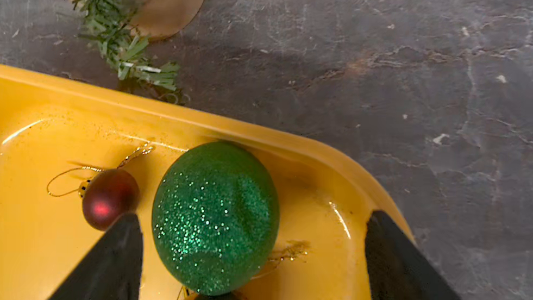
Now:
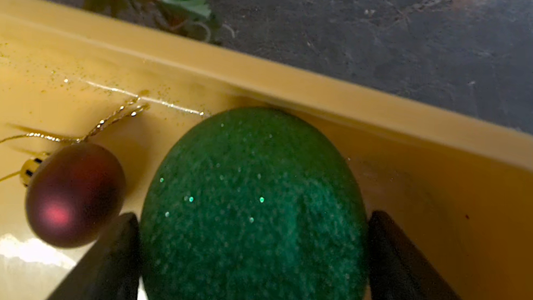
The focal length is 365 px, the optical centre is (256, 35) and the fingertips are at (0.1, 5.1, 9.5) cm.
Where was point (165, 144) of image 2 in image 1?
[164, 168]
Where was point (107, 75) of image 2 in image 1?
[130, 129]
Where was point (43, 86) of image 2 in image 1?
[93, 137]
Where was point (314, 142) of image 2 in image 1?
[247, 159]
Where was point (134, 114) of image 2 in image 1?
[146, 153]
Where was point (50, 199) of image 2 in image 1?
[96, 200]
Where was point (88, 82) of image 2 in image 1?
[119, 133]
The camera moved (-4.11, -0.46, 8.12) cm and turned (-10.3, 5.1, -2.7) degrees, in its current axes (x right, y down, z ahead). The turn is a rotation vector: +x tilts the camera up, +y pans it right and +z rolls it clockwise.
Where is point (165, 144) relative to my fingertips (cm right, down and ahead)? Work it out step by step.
Same point in image 1: (164, 168)
Lens distortion: small, but non-square pixels can throw off triangulation
Depth by eye ≈ 12.8 cm
Right of the camera ≈ -3.2 cm
Down from the camera ≈ 3.6 cm
From the fingertips = (right, down, depth) - fingertips = (-3.2, 3.6, 12.8) - (0.1, 5.1, 9.5) = (-3.3, -1.5, 3.3) cm
Is that point where the fingertips would close? no
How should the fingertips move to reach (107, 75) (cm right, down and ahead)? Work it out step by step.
Same point in image 1: (130, 129)
Lens distortion: small, but non-square pixels can throw off triangulation
Depth by eye ≈ 13.0 cm
Right of the camera = (x - centre x) * depth / focal length = (107 - 256) * 13.0 / 365 = -5.3 cm
Down from the camera = (y - centre y) * depth / focal length = (75 - 35) * 13.0 / 365 = 1.4 cm
From the fingertips = (right, down, depth) - fingertips = (-5.3, 1.4, 13.0) - (0.1, 5.1, 9.5) = (-5.4, -3.7, 3.5) cm
Is that point where the fingertips would close? no
